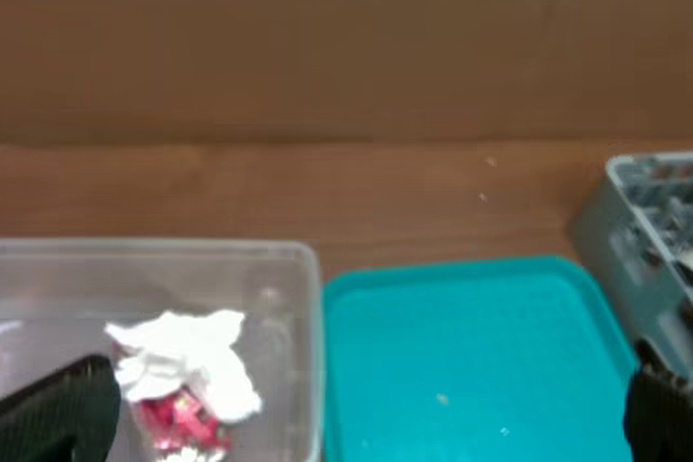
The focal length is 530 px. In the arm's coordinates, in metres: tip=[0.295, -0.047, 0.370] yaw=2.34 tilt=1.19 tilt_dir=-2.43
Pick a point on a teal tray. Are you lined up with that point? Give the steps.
Teal tray: at (479, 366)
Spot straight below the gripper: below the image
Gap right in the image ≈ 0.151 m
Gap up in the image ≈ 0.179 m
Image right, in the arm's axes = (cos(yaw), sin(yaw)) = (cos(2.34), sin(2.34)) = (-0.696, 0.718)
Image up, in the arm's axes = (-sin(yaw), cos(yaw)) = (-0.718, -0.696)
Move = gap right × image right + gap up × image up = 0.151 × (-0.696, 0.718) + 0.179 × (-0.718, -0.696) = (-0.234, -0.016) m
Target = tip + move = (0.295, -0.047) + (-0.234, -0.016) = (0.061, -0.063) m
Distance to move = √((-0.234)² + (-0.016)²) = 0.235 m
Lined up (within 0.02 m)? 0.235 ≥ 0.02, so no
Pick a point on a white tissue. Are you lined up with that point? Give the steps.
White tissue: at (178, 350)
Spot straight below the gripper: below the image
Gap right in the image ≈ -0.115 m
Gap up in the image ≈ 0.154 m
Image right, in the arm's axes = (cos(yaw), sin(yaw)) = (cos(2.34), sin(2.34)) = (-0.696, 0.718)
Image up, in the arm's axes = (-sin(yaw), cos(yaw)) = (-0.718, -0.696)
Move = gap right × image right + gap up × image up = -0.115 × (-0.696, 0.718) + 0.154 × (-0.718, -0.696) = (-0.031, -0.190) m
Target = tip + move = (0.295, -0.047) + (-0.031, -0.190) = (0.264, -0.237) m
Distance to move = √((-0.031)² + (-0.190)²) = 0.193 m
Lined up (within 0.02 m)? 0.193 ≥ 0.02, so no
